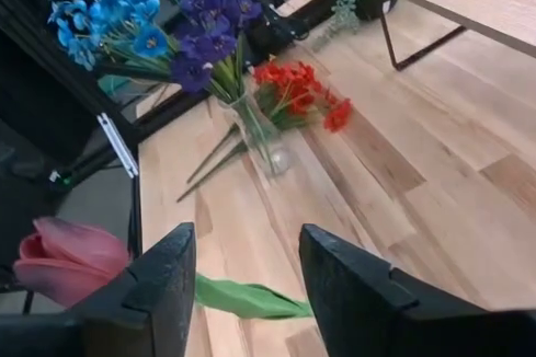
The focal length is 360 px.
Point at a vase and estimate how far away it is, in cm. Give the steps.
Position in the image: (270, 153)
Endpoints: (243, 139), (271, 122)
Span in pixels = √((271 - 243)² + (139 - 122)²) = 33 px
Actual span ≈ 4.6 cm
Distance from the camera = focal length × actual span / span in pixels = 360 × 4.6 / 33 = 50.2 cm
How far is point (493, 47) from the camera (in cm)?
46.0
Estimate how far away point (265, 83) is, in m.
0.623
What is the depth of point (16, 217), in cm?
234.0
